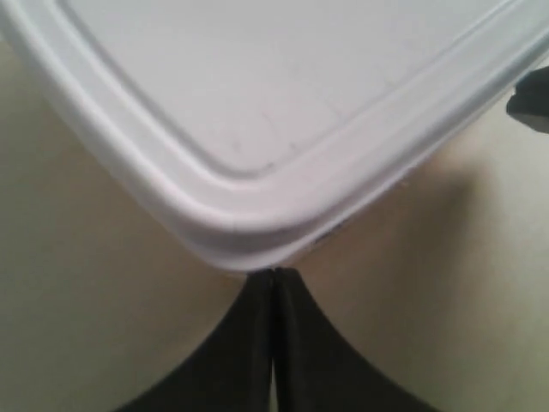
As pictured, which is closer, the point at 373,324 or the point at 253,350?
the point at 253,350

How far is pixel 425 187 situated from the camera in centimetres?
16.0

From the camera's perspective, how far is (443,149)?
0.548ft

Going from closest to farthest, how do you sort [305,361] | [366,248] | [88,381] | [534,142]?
[305,361]
[88,381]
[366,248]
[534,142]

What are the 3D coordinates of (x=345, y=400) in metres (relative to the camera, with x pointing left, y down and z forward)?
(-0.010, 0.030, 0.061)

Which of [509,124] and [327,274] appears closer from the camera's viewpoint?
[327,274]

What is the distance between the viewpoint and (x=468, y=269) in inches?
5.80

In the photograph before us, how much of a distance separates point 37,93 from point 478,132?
176 mm

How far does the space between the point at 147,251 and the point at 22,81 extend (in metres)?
0.090

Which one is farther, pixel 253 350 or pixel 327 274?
pixel 327 274

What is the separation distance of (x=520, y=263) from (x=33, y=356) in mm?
162

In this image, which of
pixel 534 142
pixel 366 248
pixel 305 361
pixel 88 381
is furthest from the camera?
pixel 534 142

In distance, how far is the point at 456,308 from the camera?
14.2 cm

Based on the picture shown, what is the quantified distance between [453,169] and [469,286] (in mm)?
45

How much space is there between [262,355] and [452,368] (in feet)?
0.287

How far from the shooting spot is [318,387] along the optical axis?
0.211ft

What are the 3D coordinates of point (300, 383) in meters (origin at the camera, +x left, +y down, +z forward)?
(-0.004, 0.030, 0.066)

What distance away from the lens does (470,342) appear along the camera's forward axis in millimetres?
137

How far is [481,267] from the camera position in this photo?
148 millimetres

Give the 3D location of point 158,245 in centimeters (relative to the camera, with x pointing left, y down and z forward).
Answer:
(3.9, 2.0, 14.5)

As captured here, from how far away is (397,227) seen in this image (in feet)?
0.500

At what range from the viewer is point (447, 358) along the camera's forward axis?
135mm

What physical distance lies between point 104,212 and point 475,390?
13.4 cm
